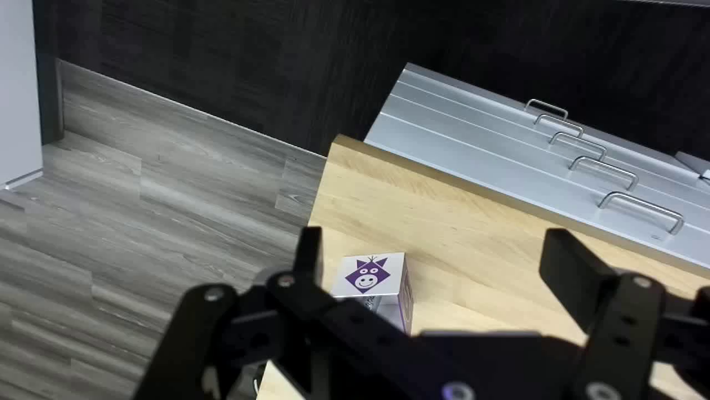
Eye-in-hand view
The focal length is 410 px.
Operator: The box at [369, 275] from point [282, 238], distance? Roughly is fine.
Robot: 1.1 m
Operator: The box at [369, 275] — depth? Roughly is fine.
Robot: 0.5 m
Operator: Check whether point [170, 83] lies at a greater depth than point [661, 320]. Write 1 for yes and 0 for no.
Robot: 1
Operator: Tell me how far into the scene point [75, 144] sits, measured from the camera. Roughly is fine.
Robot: 1.6 m
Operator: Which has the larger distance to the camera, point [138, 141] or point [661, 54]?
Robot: point [138, 141]
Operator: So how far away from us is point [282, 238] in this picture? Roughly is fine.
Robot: 1.6 m
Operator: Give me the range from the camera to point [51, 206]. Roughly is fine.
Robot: 1.7 m
